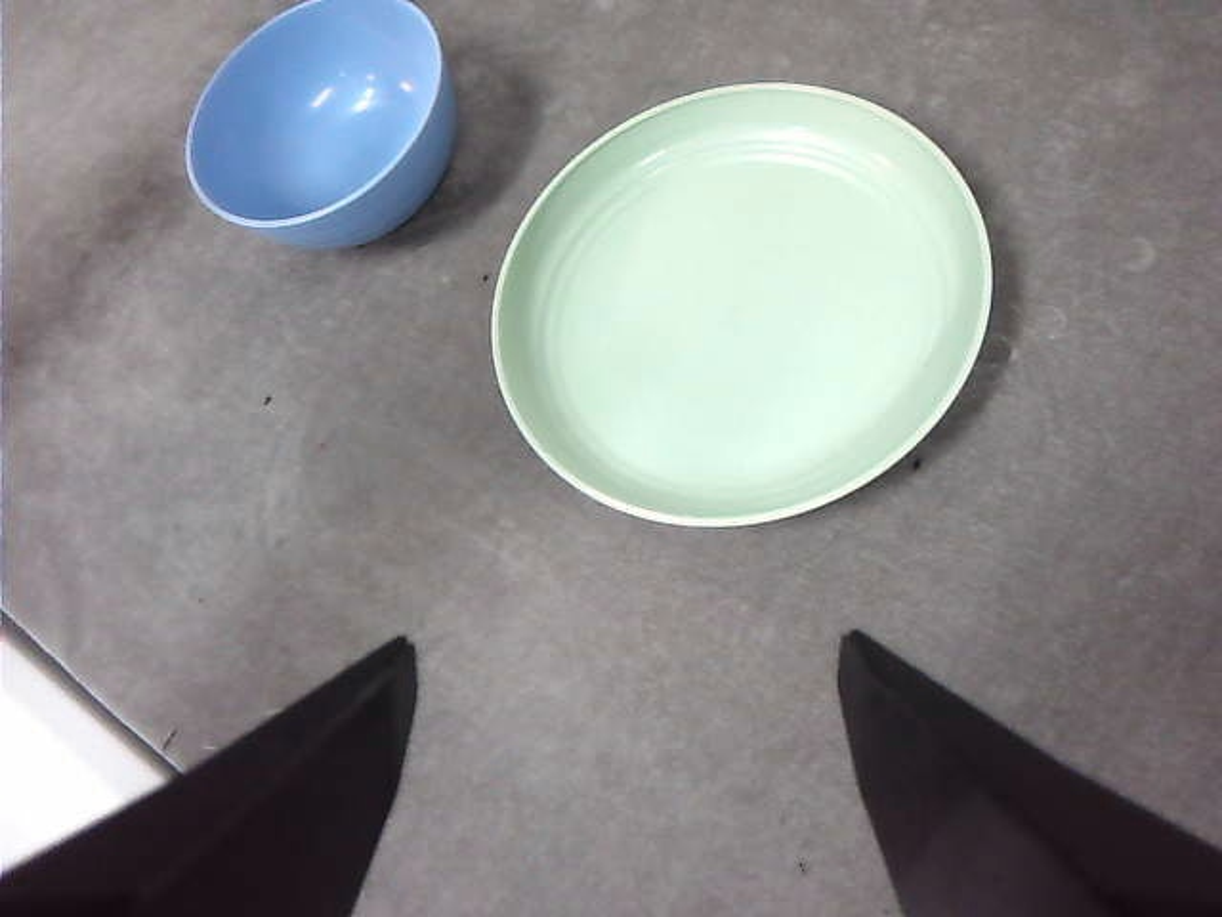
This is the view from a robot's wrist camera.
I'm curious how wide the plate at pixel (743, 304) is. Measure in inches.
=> approximately 7.8in
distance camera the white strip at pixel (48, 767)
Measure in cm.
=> approximately 38.1cm
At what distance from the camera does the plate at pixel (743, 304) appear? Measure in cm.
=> approximately 36.5cm
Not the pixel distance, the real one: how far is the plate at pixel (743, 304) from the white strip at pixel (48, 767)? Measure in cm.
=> approximately 36.6cm
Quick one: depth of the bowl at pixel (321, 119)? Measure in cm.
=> approximately 46.1cm
